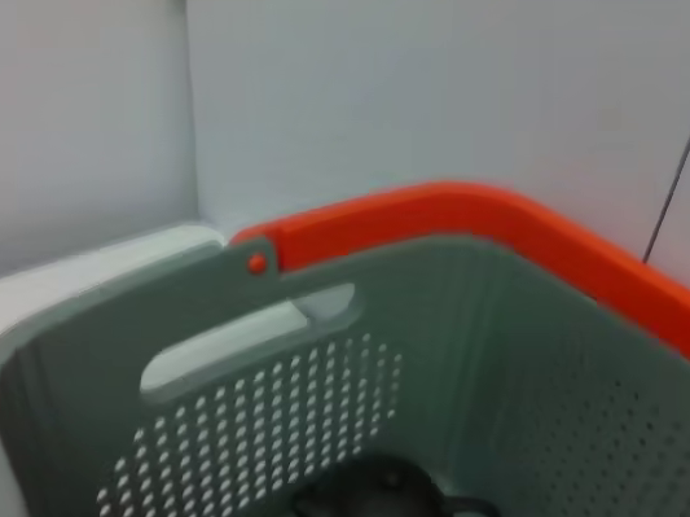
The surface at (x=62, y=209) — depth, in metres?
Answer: Around 0.661 metres
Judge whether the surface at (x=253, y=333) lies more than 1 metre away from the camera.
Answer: No
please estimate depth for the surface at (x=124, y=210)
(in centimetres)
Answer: Around 68.8 centimetres
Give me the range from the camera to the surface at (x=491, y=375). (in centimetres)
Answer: Around 41.9 centimetres
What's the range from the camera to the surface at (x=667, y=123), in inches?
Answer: Around 12.6 inches
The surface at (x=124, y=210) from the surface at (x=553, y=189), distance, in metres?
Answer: Around 0.426 metres
